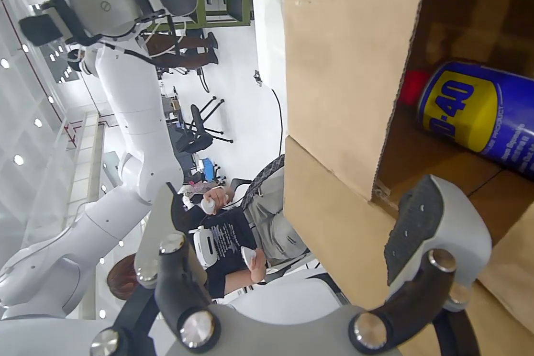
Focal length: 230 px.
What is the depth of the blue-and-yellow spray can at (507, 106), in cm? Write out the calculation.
Actual size ≈ 5.9 cm
Edge pixels: (484, 156), (522, 76)
Apparent size = √((522 - 484)² + (156 - 76)²) = 89 px
Depth = focal length · actual size / apparent size = 230 · 5.9 / 89 = 15.2 cm
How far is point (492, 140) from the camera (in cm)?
15.6
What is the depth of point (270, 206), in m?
1.08
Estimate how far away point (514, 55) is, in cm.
17.0
